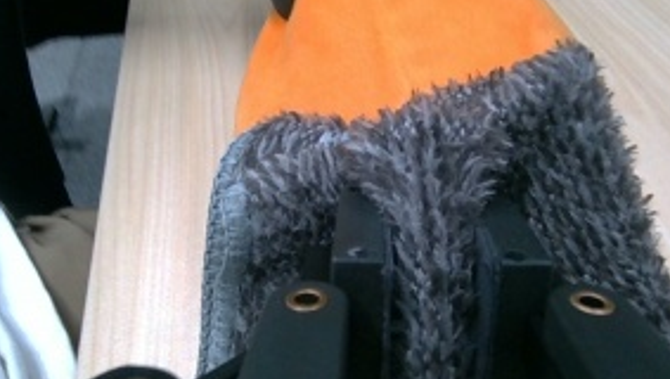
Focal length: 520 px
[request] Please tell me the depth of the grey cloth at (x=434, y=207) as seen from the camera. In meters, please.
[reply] The depth is 0.080 m.
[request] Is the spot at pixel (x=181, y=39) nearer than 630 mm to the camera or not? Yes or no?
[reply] Yes.
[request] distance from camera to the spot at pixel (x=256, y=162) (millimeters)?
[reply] It's about 88 mm away.
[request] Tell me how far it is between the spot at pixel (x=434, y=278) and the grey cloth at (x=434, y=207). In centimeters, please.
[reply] ~1.1 cm
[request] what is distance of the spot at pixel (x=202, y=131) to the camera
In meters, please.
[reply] Its depth is about 0.271 m.
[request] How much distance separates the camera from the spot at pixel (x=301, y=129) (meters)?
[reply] I'd say 0.093 m.
